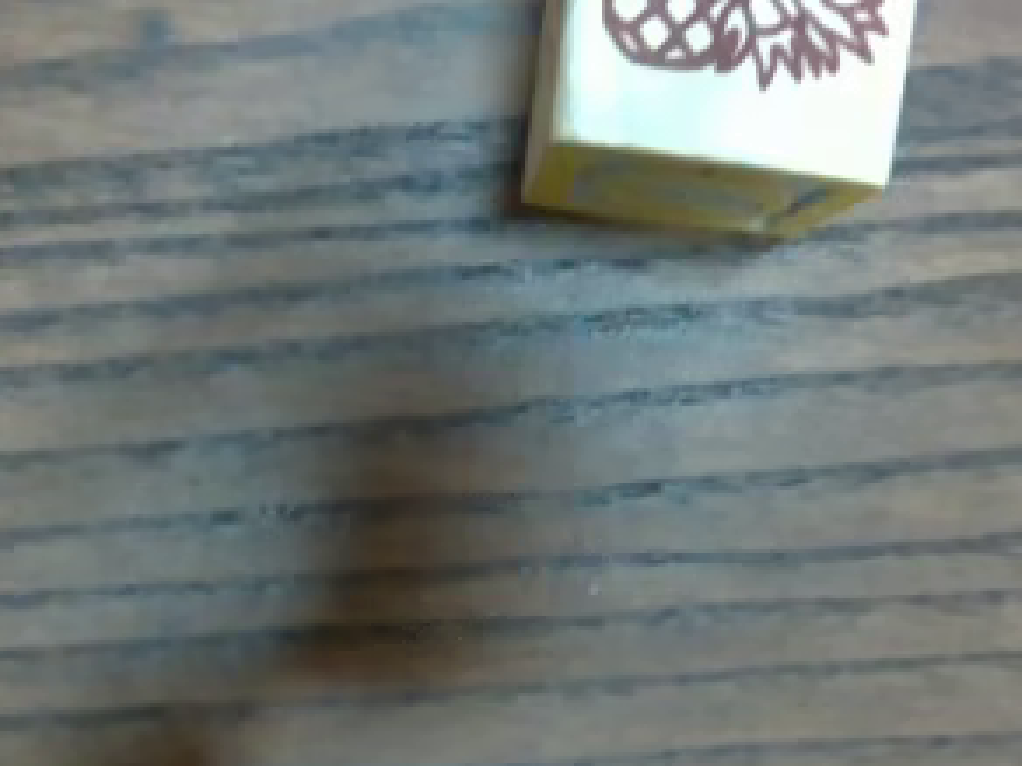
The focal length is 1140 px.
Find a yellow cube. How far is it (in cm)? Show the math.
Pixel: (729, 26)
Opposite edges: (545, 48), (900, 85)
Size in the image = sqrt((900 - 545)^2 + (85 - 48)^2) = 357 px
Actual size ≈ 3.1 cm
Depth = focal length * actual size / size in the image = 1140 * 3.1 / 357 = 9.9 cm
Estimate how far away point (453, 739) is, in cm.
13.2
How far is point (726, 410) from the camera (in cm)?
12.9
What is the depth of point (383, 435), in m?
0.127
